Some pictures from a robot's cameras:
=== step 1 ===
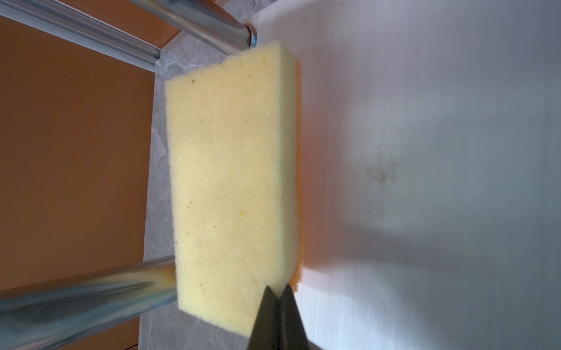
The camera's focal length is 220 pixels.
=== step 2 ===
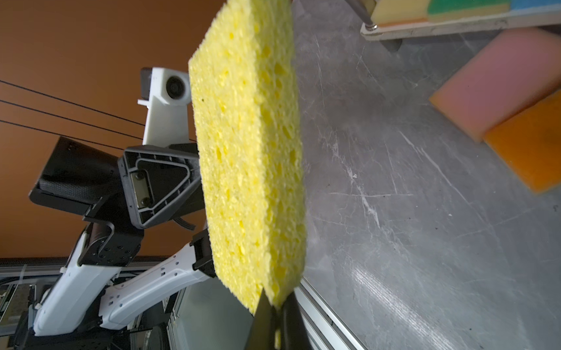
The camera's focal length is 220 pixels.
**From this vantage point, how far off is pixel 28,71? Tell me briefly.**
The camera depth at pixel 28,71 is 0.435 m.

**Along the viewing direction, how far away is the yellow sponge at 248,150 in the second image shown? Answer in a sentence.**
The yellow sponge at 248,150 in the second image shown lies at roughly 0.077 m from the camera.

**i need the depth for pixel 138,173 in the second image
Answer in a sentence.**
The range from the camera to pixel 138,173 in the second image is 0.183 m.

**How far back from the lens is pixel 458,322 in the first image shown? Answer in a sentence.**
Measured from the camera, pixel 458,322 in the first image shown is 0.084 m away.

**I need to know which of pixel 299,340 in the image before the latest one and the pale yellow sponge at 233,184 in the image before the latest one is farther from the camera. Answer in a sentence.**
Seen from the camera, of pixel 299,340 in the image before the latest one and the pale yellow sponge at 233,184 in the image before the latest one the further one is the pale yellow sponge at 233,184 in the image before the latest one.

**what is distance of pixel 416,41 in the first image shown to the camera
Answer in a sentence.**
Along the camera's viewing axis, pixel 416,41 in the first image shown is 0.097 m out.

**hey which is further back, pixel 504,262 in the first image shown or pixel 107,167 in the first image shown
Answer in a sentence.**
Looking at pixel 504,262 in the first image shown and pixel 107,167 in the first image shown, the one further back is pixel 107,167 in the first image shown.

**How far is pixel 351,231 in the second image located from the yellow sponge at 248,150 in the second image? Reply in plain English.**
Straight-line distance, pixel 351,231 in the second image to the yellow sponge at 248,150 in the second image: 0.319 m.

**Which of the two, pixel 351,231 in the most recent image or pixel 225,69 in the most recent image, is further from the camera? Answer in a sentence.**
From the camera's viewpoint, the farther of pixel 351,231 in the most recent image and pixel 225,69 in the most recent image is pixel 351,231 in the most recent image.

